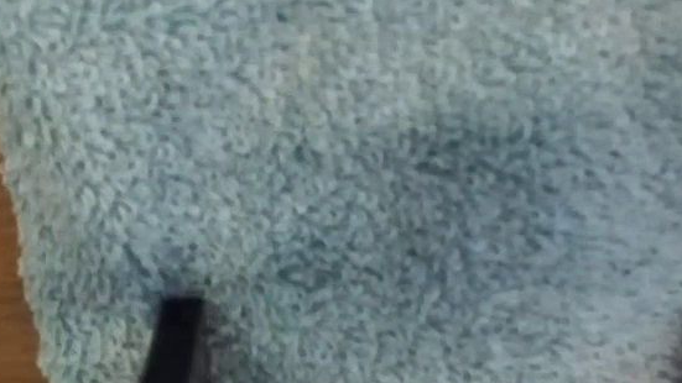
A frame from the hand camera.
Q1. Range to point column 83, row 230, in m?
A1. Around 0.158 m.

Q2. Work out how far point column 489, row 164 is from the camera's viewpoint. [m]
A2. Somewhere near 0.154 m.

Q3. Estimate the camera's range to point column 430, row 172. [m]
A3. The camera is 0.155 m from point column 430, row 172.

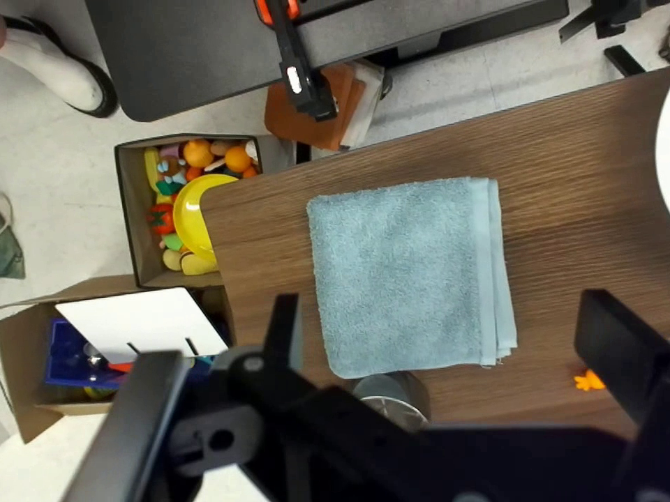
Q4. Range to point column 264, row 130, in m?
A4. Around 1.160 m.

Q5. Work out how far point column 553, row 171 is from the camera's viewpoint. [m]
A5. Somewhere near 0.413 m.

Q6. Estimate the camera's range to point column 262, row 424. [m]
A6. The camera is 0.106 m from point column 262, row 424.

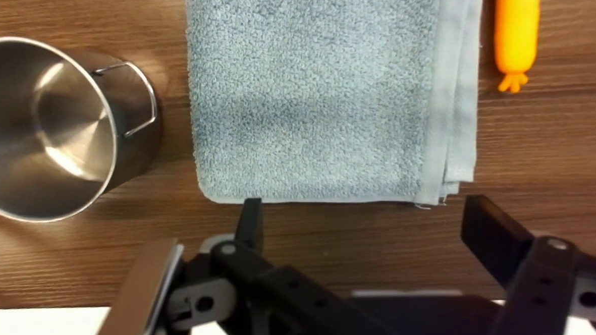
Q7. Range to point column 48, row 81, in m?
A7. Around 0.248 m.

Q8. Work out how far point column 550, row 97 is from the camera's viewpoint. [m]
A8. Somewhere near 0.226 m.

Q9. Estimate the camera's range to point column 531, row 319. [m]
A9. The camera is 0.076 m from point column 531, row 319.

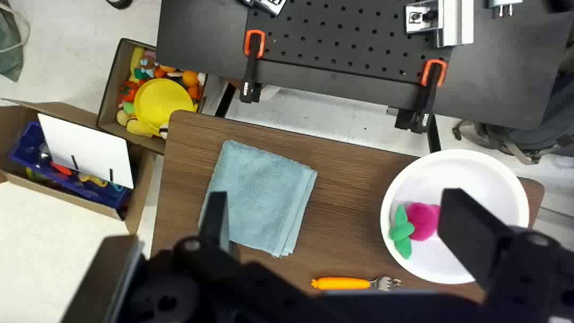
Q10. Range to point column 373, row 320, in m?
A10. Around 0.087 m.

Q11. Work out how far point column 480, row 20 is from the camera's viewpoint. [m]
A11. Somewhere near 0.581 m.

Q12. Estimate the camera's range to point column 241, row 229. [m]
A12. The camera is 0.643 m from point column 241, row 229.

